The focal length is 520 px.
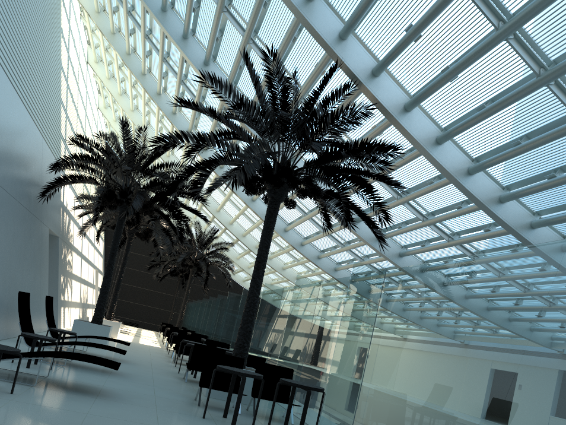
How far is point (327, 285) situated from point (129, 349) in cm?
918

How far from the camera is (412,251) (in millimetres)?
16529

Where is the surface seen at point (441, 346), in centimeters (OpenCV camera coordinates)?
(173, 144, 547)

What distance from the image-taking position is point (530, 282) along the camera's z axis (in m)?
4.53

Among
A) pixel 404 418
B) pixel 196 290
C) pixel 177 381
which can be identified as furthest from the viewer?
pixel 196 290

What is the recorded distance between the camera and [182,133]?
34.3 feet

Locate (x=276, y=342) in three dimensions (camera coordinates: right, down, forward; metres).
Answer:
(-0.15, 3.07, 12.00)

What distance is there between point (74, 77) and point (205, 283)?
41.9 feet

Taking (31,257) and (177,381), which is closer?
(177,381)

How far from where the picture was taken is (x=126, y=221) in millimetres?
20493

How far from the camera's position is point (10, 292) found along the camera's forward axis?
38.4 feet

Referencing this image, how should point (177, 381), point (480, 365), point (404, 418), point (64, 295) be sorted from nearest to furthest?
point (480, 365) → point (404, 418) → point (177, 381) → point (64, 295)

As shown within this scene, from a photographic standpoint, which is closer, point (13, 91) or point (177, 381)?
point (177, 381)

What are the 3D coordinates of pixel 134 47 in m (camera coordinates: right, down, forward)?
(-6.04, -6.56, 22.57)

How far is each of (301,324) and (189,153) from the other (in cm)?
455

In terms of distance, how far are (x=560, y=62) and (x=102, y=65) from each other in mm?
24704

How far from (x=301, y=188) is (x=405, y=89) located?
312 centimetres

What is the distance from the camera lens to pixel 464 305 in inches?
210

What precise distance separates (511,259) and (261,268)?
20.1 ft

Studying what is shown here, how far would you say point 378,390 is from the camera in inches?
256

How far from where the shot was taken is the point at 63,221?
19651 millimetres

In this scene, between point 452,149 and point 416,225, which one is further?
point 416,225

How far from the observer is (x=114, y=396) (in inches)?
281
